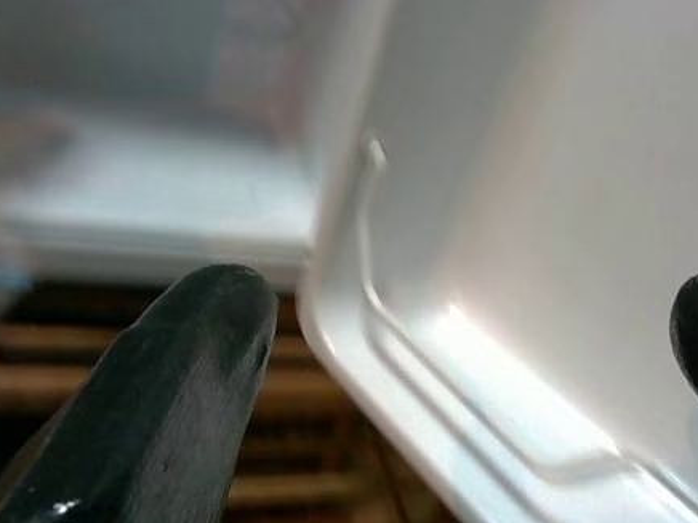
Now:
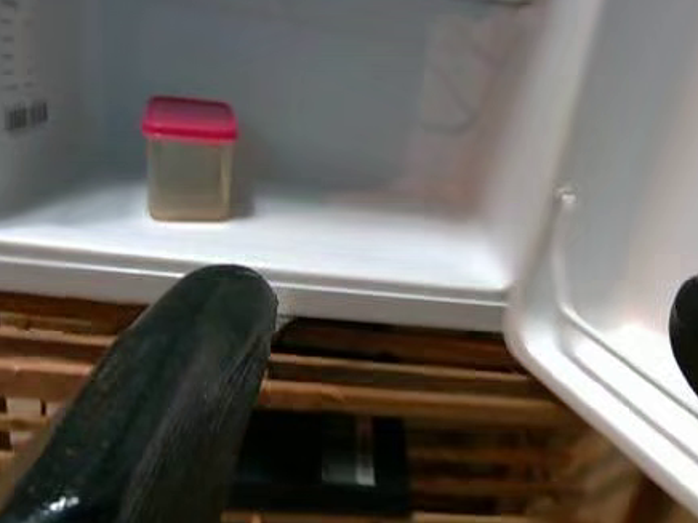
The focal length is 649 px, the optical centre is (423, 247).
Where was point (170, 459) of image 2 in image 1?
on the gripper
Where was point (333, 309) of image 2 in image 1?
[90, 266]
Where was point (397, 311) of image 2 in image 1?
[179, 268]
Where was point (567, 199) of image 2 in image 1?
[373, 153]
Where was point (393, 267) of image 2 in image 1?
[175, 211]
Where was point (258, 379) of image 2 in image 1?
on the gripper
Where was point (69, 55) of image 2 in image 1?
out of view
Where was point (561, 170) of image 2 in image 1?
[371, 110]
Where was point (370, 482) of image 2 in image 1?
hidden
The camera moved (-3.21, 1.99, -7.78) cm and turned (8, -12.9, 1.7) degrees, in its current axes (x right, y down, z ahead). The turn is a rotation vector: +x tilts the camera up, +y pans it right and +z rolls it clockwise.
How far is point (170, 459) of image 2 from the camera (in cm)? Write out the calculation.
In image 1: it moves with the camera, so can't triangulate
Depth ≈ 6.2 cm
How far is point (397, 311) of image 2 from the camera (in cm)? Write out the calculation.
In image 1: (179, 268)
Lens distortion: small
Corrected for the turn = (179, 268) rotated by (-8, 12.9, -1.7) degrees = (335, 361)
Disparity in x = 335 − 397 = -62 px
Pixels from centre = 335 − 423 = -88 px
Depth = (focal length × move right − pixels from centre × move ahead) ÷ disparity = (649 × (-3.21) − (-88) × (-7.78)) ÷ (-62) = (-2083.29 − 684.64) ÷ (-62) = -2767.93 ÷ (-62) = 44.6 cm
